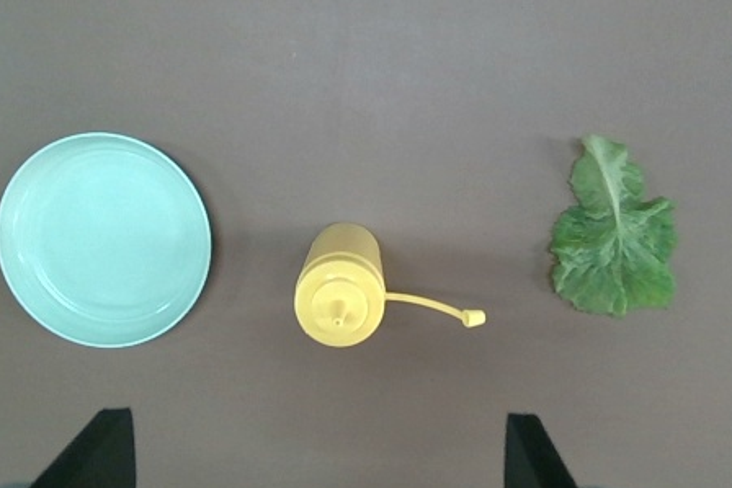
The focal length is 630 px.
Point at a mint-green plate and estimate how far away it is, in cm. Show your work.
Location: (105, 235)
Edge pixels: (104, 133), (104, 346)
Apparent size = 346 - 133 = 213 px
True size ~ 19.8 cm
Distance from the camera = focal length * true size / apparent size = 630 * 19.8 / 213 = 58.6 cm
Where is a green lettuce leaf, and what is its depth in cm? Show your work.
Location: (613, 245)
Edge pixels: (611, 313), (616, 142)
Apparent size = sqrt((616 - 611)**2 + (313 - 142)**2) = 171 px
True size ~ 15.8 cm
Distance from the camera = focal length * true size / apparent size = 630 * 15.8 / 171 = 58.2 cm
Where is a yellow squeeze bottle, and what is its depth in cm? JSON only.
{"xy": [340, 289], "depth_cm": 42.4}
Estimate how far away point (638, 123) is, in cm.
57.4
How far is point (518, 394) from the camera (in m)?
0.605
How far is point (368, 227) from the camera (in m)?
0.590
